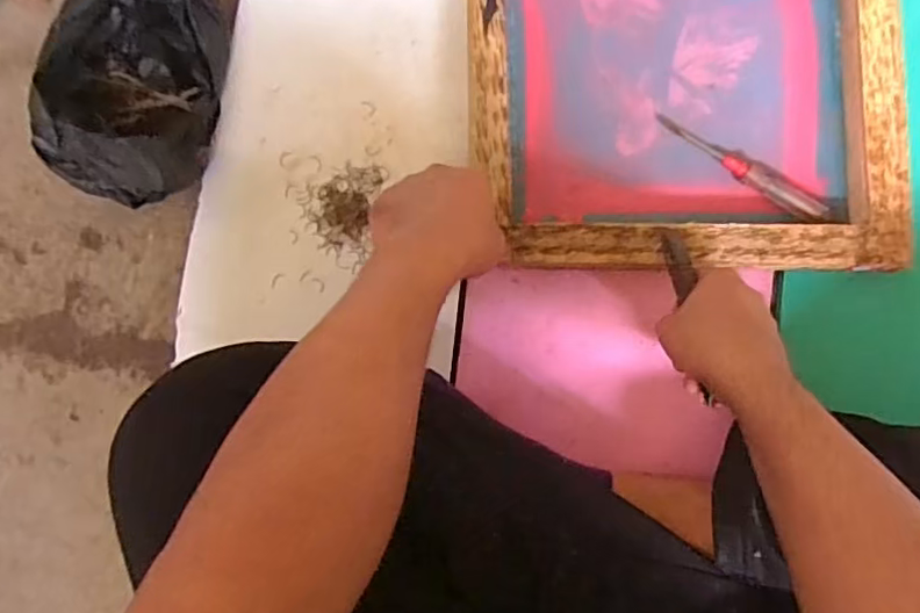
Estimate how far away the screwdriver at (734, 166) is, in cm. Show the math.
Edges: (657, 113), (829, 220)
Actual span across the view ≈ 17.9 cm
Apparent span = √((829 - 657)² + (220 - 113)²) = 203 px
Focal length ≈ 680 px
Depth = focal length × actual span / apparent span = 680 × 17.9 / 203 = 60.0 cm
